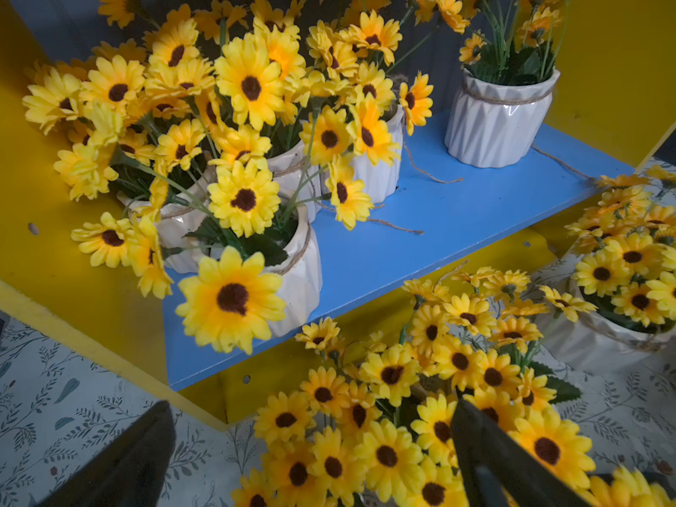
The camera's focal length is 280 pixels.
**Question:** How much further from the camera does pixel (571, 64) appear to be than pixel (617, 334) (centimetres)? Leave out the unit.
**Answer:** 6.0

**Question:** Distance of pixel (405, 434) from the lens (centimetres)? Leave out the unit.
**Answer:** 16.2

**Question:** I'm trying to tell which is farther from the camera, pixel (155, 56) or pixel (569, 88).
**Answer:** pixel (569, 88)

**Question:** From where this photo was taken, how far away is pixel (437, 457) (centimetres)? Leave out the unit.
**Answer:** 16.4

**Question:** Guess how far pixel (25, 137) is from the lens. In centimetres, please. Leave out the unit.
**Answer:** 14.1

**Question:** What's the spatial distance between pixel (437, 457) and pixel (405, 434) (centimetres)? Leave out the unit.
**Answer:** 2.2

